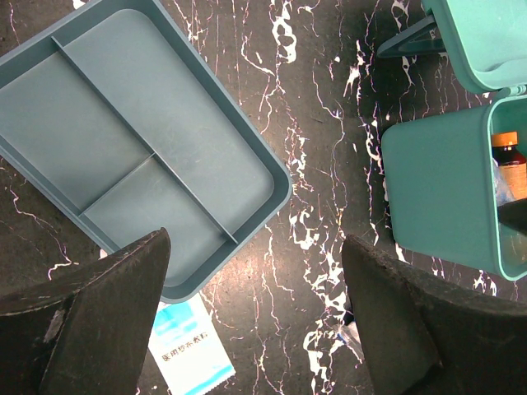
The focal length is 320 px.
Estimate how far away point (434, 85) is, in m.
0.397
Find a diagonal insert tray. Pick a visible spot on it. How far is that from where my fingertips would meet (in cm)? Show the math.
Where the fingertips would meet: pixel (253, 240), depth ≈ 14.9 cm
Diagonal insert tray: pixel (141, 156), depth ≈ 27.0 cm
Forward = object depth - fingertip depth = 27.0 - 14.9 = 12.1 cm
Right of the fingertips ≈ -9.6 cm
Down from the fingertips ≈ -5.5 cm
Straight-line distance = √(forward² + right² + down²) = √(12.1² + (-9.6)² + (-5.5)²) = 16.4 cm
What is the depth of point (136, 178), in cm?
26.9
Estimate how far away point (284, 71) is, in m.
0.317
